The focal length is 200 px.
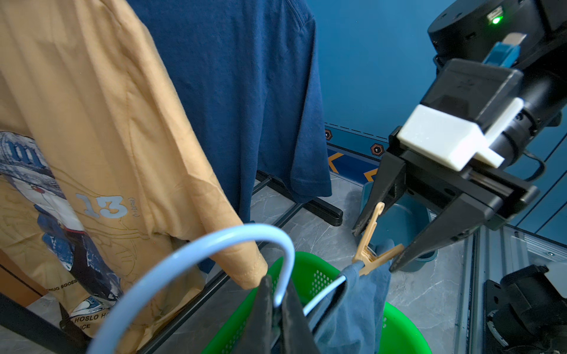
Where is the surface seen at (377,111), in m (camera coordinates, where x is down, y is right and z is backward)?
(-0.192, 0.326, -0.648)

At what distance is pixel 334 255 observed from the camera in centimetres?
50.3

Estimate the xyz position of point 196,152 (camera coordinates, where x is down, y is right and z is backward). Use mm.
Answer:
(-14, -56, -137)

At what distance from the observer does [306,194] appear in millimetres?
305

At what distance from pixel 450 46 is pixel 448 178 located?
0.105 metres

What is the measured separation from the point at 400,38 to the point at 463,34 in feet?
1.584

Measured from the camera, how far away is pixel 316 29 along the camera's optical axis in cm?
21.2

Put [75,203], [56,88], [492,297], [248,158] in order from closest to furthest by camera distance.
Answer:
[56,88] → [75,203] → [248,158] → [492,297]

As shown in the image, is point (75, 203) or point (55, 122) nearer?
point (55, 122)

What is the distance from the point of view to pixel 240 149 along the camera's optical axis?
1.024 feet

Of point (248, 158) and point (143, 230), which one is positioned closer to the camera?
point (143, 230)

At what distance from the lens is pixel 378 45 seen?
569 millimetres

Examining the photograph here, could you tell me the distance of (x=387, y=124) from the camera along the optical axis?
0.645 meters

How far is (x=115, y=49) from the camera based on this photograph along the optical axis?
122mm

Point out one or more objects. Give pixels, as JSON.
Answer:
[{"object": "wire hanger", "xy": [245, 229]}]

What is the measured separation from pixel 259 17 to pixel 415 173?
0.218 metres

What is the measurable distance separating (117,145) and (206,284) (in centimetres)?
37.2

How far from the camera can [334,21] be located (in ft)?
2.020
